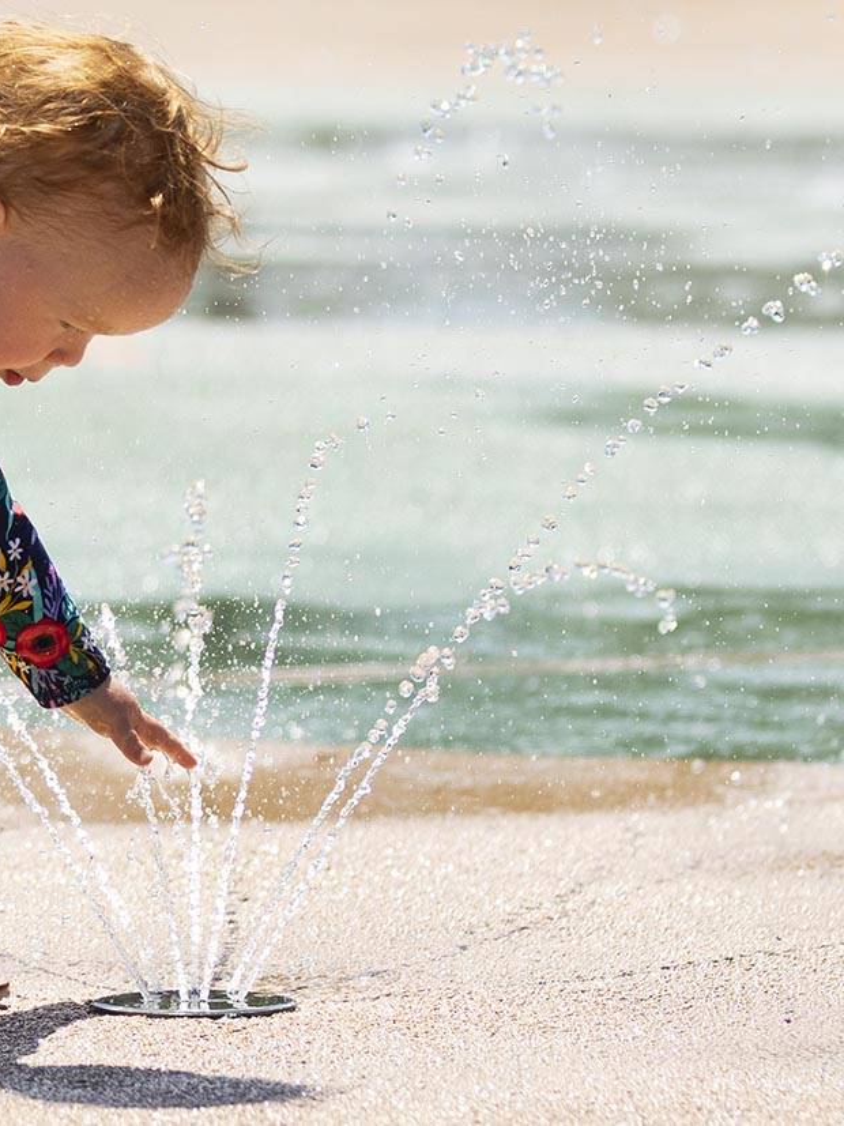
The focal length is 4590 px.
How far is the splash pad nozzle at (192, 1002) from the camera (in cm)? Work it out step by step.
Opposite edges: (89, 1004), (296, 1004)
Actual size ≈ 21.7 cm
Size in pixels = 296 - 89 = 207 px
Depth = focal length × actual size / size in pixels = 4590 × 21.7 / 207 = 481.2 cm
